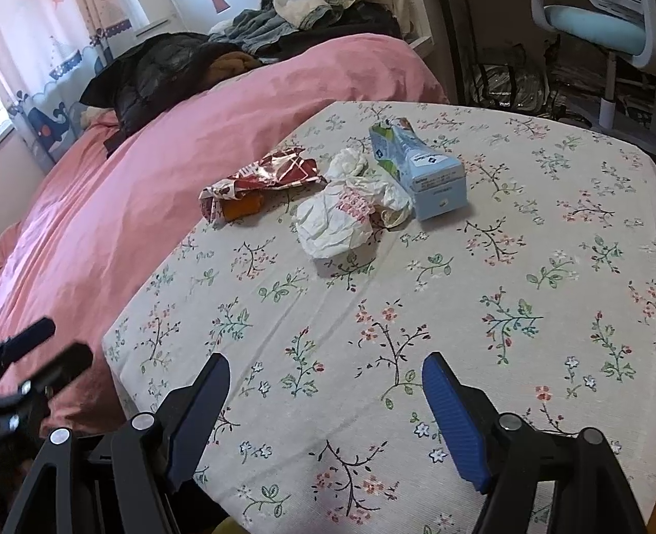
- What's the range from the camera to pixel <572, 150>? Give it in cm. Answer in JSON.
- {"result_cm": 25.7}
- What distance is pixel <432, 395> from the camera at? Give it in cm. Answer in JSON.
- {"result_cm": 10.8}
- Relative to the camera, is pixel <159, 44> farther off than pixel <526, 306>? Answer in JSON.
- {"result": true}
- How far off is pixel <73, 183> from whoever took this picture? Give it in cm. Answer in JSON.
- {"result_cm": 83.2}
- What's the camera depth reading for pixel <122, 97>? Give it in cm. Answer in JSON.
- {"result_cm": 82.7}
- How far off is pixel <329, 88> from whoever took this picture? Give it in cm. Answer in JSON.
- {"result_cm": 51.2}
